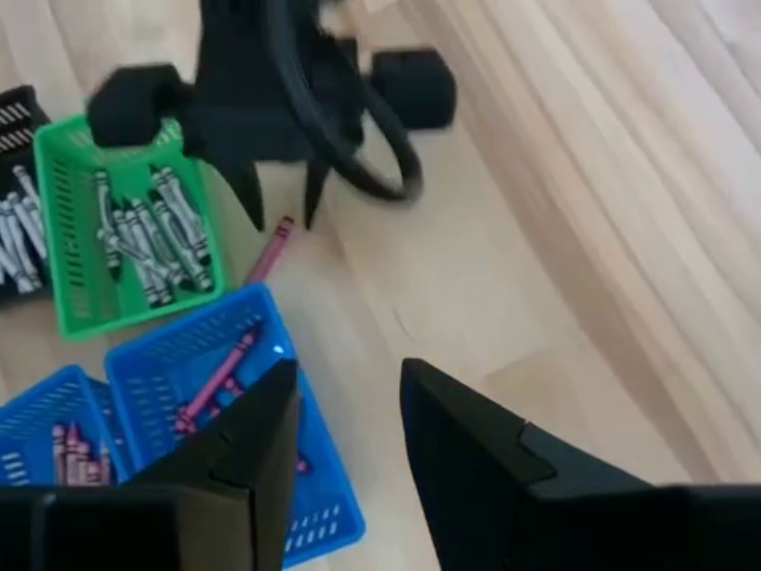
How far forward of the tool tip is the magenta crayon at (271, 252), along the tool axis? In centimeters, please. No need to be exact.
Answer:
25
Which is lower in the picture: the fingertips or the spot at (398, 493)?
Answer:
The spot at (398, 493)
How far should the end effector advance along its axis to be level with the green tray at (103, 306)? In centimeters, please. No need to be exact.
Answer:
24
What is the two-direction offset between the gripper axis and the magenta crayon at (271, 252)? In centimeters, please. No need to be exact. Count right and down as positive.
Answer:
(-3, 5)
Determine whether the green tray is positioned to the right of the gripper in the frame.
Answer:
No
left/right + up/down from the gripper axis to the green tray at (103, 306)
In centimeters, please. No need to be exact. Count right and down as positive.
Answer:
(-15, 8)
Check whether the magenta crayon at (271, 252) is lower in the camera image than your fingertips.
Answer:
No
